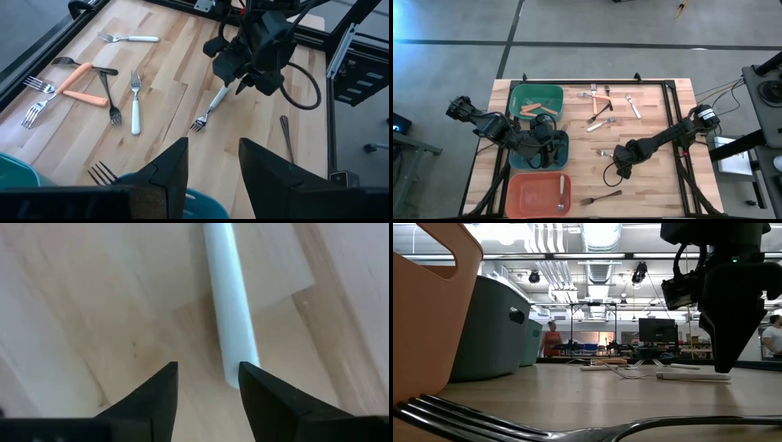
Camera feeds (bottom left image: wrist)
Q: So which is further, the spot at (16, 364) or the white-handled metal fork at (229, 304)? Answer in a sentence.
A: Of the spot at (16, 364) and the white-handled metal fork at (229, 304), the more distant from the viewpoint is the spot at (16, 364).
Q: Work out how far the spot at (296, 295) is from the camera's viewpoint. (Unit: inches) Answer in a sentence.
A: The camera sees the spot at (296, 295) at a depth of 4.4 inches.
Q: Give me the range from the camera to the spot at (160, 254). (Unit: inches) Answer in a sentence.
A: The spot at (160, 254) appears at a camera distance of 4.5 inches.
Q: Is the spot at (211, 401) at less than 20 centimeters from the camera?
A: yep
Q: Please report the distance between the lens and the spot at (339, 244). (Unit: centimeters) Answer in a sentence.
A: Seen from the camera, the spot at (339, 244) lies at a depth of 10.7 centimeters.
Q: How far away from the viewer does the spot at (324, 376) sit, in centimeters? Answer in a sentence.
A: In camera coordinates, the spot at (324, 376) has a depth of 12.0 centimeters.
